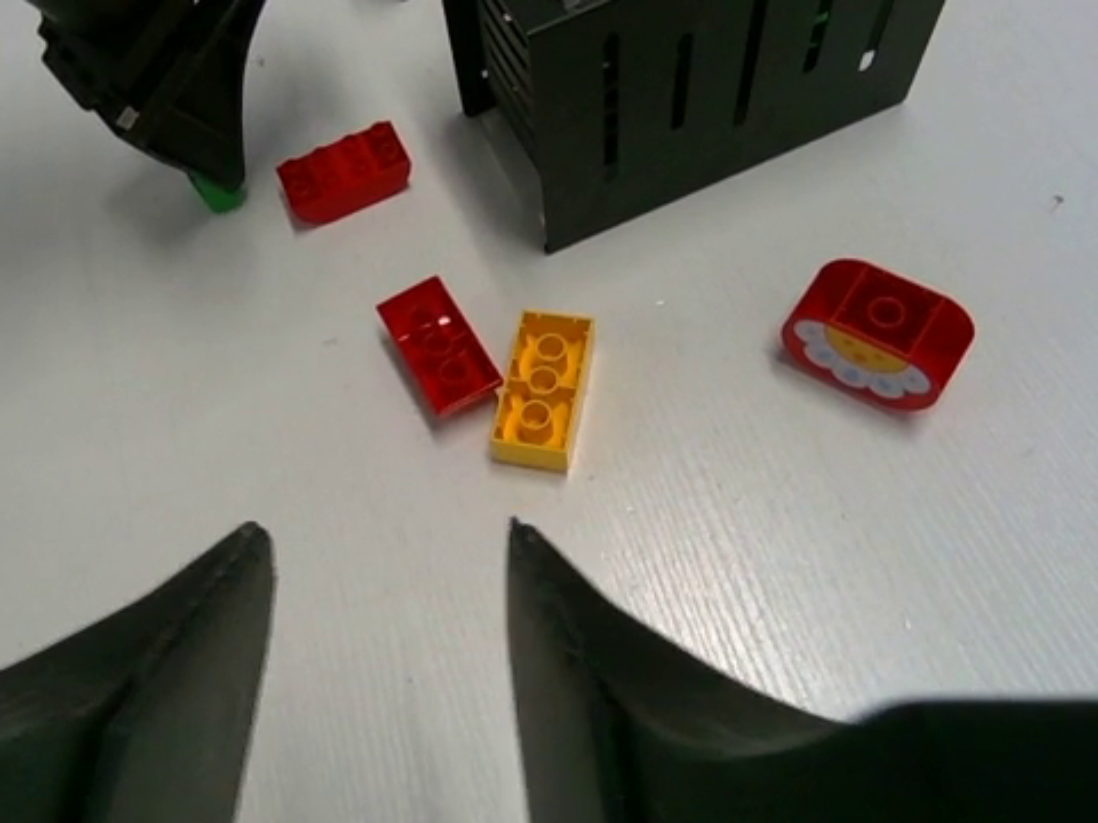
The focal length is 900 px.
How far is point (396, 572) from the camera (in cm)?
37.3
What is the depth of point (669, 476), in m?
0.370
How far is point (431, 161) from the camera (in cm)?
46.2
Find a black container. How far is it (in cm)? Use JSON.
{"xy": [662, 33], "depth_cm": 33.2}
